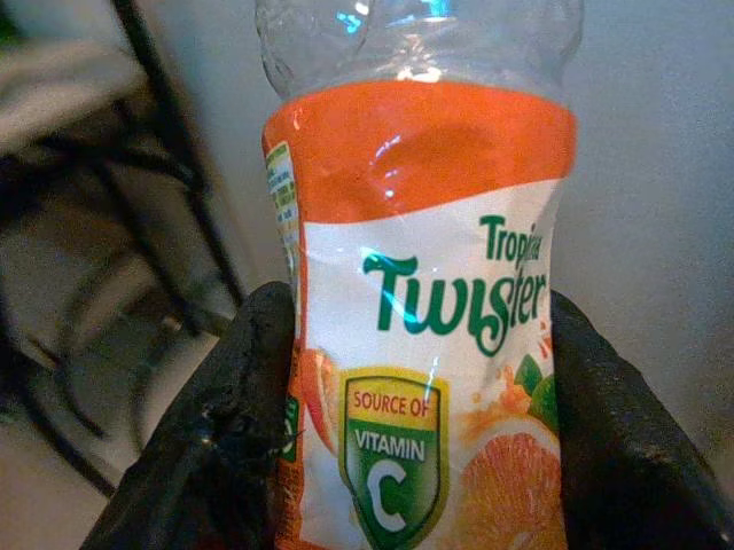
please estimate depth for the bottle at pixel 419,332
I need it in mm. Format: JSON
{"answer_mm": 61}
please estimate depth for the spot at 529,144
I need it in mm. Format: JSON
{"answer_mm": 64}
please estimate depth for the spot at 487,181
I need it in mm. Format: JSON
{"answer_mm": 61}
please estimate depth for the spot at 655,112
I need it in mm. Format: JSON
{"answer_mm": 391}
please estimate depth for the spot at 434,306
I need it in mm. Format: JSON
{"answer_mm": 61}
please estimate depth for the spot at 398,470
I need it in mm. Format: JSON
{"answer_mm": 62}
